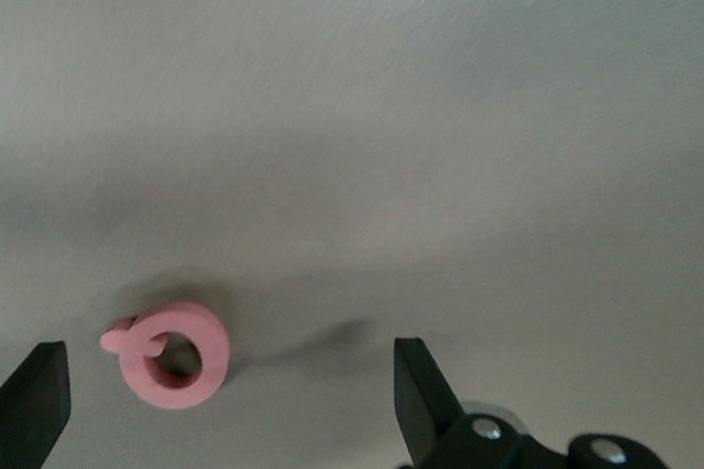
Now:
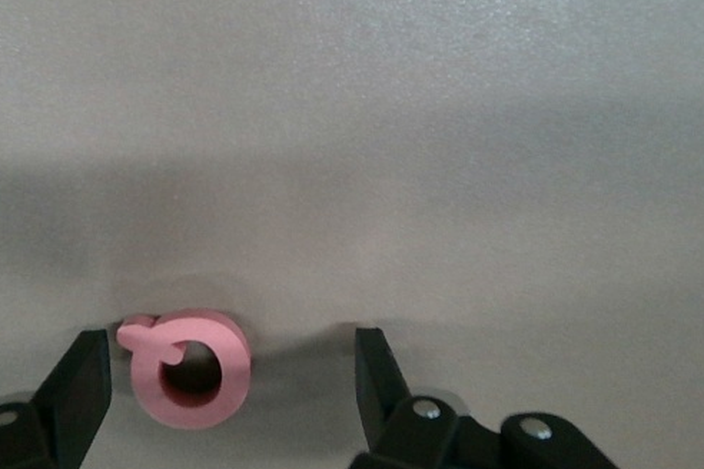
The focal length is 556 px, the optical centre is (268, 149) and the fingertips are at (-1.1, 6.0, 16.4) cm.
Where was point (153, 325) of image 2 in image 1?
[130, 326]
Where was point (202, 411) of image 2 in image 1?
[188, 390]
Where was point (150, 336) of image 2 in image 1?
[127, 337]
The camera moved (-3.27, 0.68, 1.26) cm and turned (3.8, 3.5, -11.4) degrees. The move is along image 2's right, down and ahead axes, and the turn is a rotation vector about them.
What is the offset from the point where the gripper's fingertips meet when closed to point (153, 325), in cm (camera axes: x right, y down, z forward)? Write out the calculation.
Match in image 1: (130, 326)
Lens distortion: small
Corrected for the turn = (130, 326) rotated by (-3.8, -3.5, 11.4) degrees = (52, 335)
Shift in x = 52 - 153 = -101 px
Pixels from centre = 52 - 268 = -216 px
Depth = (focal length × move right - pixels from centre × move ahead) / shift = (556 × (-3.27) - (-216) × 1.26) / (-101) = (-1818.12 - (-272.16)) / (-101) = -1545.96 / (-101) = 15.3 cm
Right of the camera = (x - centre x) × depth / focal length = (153 - 268) × 15.3 / 556 = -3.2 cm
Down from the camera = (y - centre y) × depth / focal length = (325 - 149) × 15.3 / 556 = 4.8 cm
From the fingertips = (right, down, depth) - fingertips = (-3.2, 4.8, 15.3) - (-1.1, 6.0, 16.4) = (-2.1, -1.2, -1.1) cm
Between the fingers? maybe
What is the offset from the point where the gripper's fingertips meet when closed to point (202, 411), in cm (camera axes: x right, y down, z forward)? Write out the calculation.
Match in image 1: (188, 390)
Lens distortion: small
Corrected for the turn = (188, 390) rotated by (-3.8, -3.5, 11.4) degrees = (98, 413)
Shift in x = 98 - 202 = -104 px
Pixels from centre = 98 - 268 = -170 px
Depth = (focal length × move right - pixels from centre × move ahead) / shift = (556 × (-3.27) - (-170) × 1.26) / (-104) = (-1818.12 - (-214.2)) / (-104) = -1603.92 / (-104) = 15.4 cm
Right of the camera = (x - centre x) × depth / focal length = (202 - 268) × 15.4 / 556 = -1.8 cm
Down from the camera = (y - centre y) × depth / focal length = (411 - 149) × 15.4 / 556 = 7.3 cm
From the fingertips = (right, down, depth) - fingertips = (-1.8, 7.3, 15.4) - (-1.1, 6.0, 16.4) = (-0.7, 1.3, -1.0) cm
Between the fingers? maybe
